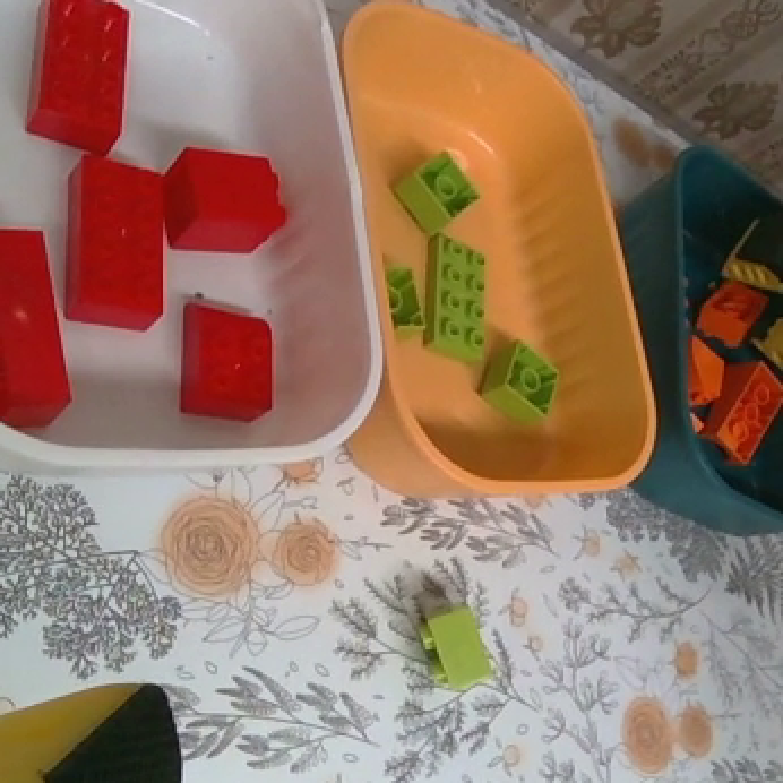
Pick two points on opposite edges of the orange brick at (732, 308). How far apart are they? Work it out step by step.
Actual size ≈ 3.8 cm
Opposite edges: (718, 339), (744, 286)
Size in the image = √((744 - 718)² + (339 - 286)²) = 59 px
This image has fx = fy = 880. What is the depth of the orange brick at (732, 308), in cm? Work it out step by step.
Depth = focal length × actual size / size in the image = 880 × 3.8 / 59 = 56.7 cm
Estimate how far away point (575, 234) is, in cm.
49.6
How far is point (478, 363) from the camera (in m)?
0.470
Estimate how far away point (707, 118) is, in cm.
73.5
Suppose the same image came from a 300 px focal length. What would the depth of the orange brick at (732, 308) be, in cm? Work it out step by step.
Depth = focal length × actual size / size in the image = 300 × 3.8 / 59 = 19.3 cm
